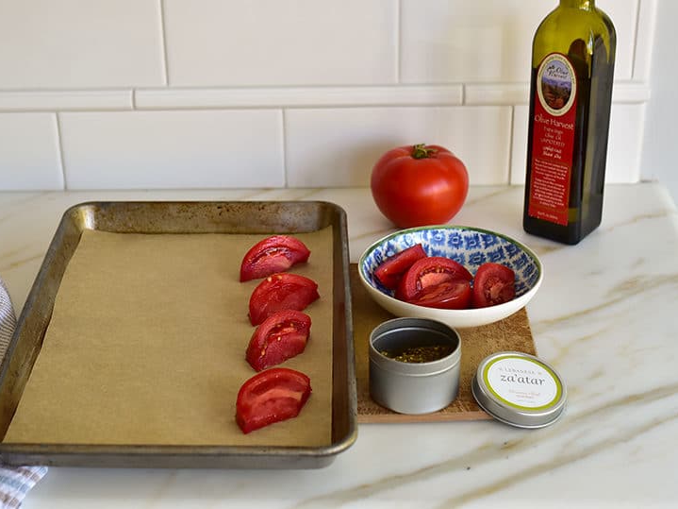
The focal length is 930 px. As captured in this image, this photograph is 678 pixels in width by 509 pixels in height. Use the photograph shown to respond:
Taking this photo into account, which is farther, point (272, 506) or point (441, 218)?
point (441, 218)

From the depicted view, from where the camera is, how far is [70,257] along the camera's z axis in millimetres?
998

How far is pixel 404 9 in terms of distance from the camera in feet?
3.72

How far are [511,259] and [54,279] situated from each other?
0.47m

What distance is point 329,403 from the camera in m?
0.76

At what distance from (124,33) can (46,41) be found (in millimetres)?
98

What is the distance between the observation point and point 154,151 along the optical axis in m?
1.21

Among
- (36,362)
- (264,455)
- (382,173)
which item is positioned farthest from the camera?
(382,173)

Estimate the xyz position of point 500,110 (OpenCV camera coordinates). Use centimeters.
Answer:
(20, -18, 118)

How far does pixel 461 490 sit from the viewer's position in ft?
2.30

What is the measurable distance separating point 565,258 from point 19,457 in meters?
0.62

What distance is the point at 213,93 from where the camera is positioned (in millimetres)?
1175

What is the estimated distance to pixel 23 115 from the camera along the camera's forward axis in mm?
1195

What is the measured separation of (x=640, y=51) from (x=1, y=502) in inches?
35.0

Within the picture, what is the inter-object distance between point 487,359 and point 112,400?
32 cm

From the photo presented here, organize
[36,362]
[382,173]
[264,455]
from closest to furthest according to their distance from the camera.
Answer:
[264,455], [36,362], [382,173]

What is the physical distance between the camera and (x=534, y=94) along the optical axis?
40.2 inches

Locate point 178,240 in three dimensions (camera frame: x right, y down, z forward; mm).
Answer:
(-180, -16, 1047)

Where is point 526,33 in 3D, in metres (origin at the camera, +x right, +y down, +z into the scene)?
(0.23, -0.27, 1.14)

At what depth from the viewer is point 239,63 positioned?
116cm

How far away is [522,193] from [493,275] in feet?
1.01

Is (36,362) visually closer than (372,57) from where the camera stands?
Yes

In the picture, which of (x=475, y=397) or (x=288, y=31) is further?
(x=288, y=31)
